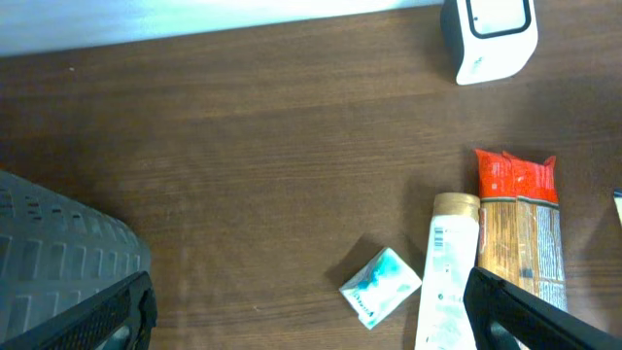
So is the small green tissue packet located at (385, 281) left of the fingers, or right of them? Format: JSON
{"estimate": "right"}
How far ahead, along the approach direction, is the tan cap located at (452, 203) from the gripper fingers? Answer in cm. Format: JSON
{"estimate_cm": 22.9}
Given the gripper's current pointing direction, how far ahead of the fingertips is the small green tissue packet located at (385, 281)? Answer in cm. Format: JSON
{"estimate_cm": 18.2}
can u tell if the tan cap located at (452, 203) is left or right of gripper
Format: JSON
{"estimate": "right"}
